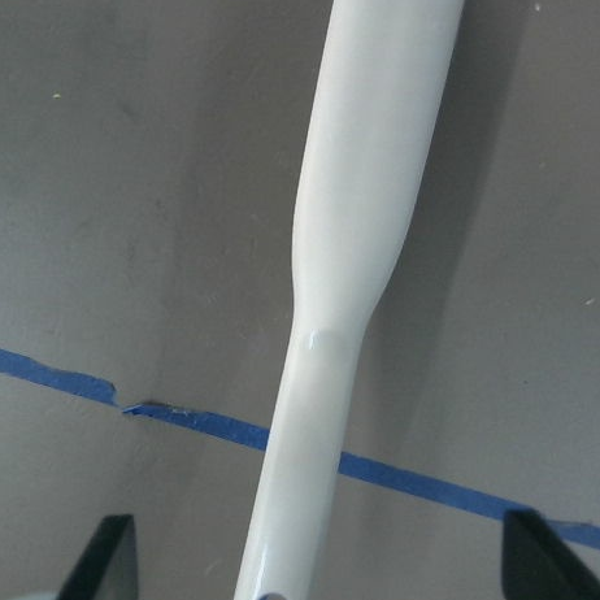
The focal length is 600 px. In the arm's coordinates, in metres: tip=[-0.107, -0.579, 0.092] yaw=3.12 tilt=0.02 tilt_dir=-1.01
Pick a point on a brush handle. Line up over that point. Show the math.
Brush handle: pixel (388, 47)
Spot straight below the gripper: (310, 479)
Error right in the picture: about 0.025 m
Error up in the picture: about 0.134 m
Picture right, in the arm's axes = (cos(yaw), sin(yaw)) = (cos(3.12), sin(3.12)) = (-1.000, 0.022)
Picture up, in the arm's axes = (-sin(yaw), cos(yaw)) = (-0.022, -1.000)
Move = error right * picture right + error up * picture up = 0.025 * (-1.000, 0.022) + 0.134 * (-0.022, -1.000) = (-0.028, -0.133) m
Target = tip + move = (-0.107, -0.579) + (-0.028, -0.133) = (-0.135, -0.712) m
Distance to move = sqrt((-0.028)^2 + (-0.133)^2) = 0.136 m
Lined up before moving (within 0.02 m)? 0.136 >= 0.02, so no
